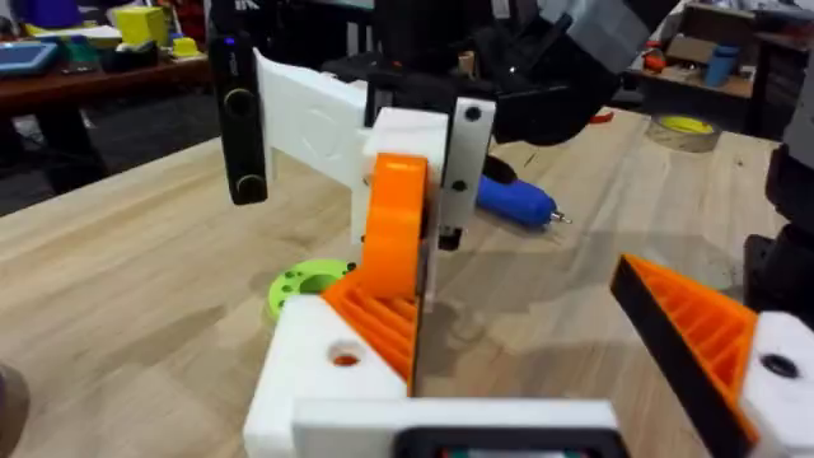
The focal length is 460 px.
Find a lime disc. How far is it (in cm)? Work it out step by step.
Pixel: (299, 280)
Endpoints: (267, 304), (337, 259)
Apparent size = √((337 − 267)² + (304 − 259)²) = 83 px
True size ≈ 7.7 cm
Depth = focal length × true size ÷ apparent size = 460 × 7.7 ÷ 83 = 42.7 cm
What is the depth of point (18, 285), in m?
0.415
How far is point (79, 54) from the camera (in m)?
1.382
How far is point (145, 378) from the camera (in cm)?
33.9
